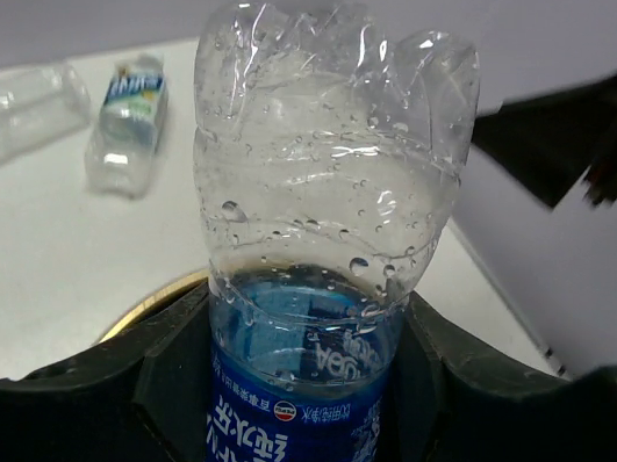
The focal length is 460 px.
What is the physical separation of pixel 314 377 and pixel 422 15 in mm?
677

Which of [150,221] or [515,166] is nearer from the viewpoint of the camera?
[515,166]

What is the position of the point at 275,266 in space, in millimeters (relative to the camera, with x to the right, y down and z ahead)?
(-8, 9, 113)

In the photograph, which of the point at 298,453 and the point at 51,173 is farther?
the point at 51,173

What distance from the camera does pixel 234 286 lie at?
0.367ft

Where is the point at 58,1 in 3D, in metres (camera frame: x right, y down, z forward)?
(-0.284, -0.261, 0.527)

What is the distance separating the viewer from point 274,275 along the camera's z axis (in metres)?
0.112

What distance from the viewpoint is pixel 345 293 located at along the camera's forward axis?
0.110 meters

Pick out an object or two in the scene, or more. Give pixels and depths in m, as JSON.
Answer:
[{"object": "blue label", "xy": [305, 304], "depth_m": 0.108}]

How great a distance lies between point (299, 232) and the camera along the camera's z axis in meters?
0.115

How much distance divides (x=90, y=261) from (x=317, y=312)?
1.481 ft

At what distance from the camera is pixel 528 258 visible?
66.4 cm

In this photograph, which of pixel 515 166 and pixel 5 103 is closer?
pixel 515 166

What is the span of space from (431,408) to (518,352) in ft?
2.053

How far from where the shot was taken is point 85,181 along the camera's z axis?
531mm

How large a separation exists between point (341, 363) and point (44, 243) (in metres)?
0.475

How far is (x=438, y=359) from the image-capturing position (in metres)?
0.080

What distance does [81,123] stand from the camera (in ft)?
1.844
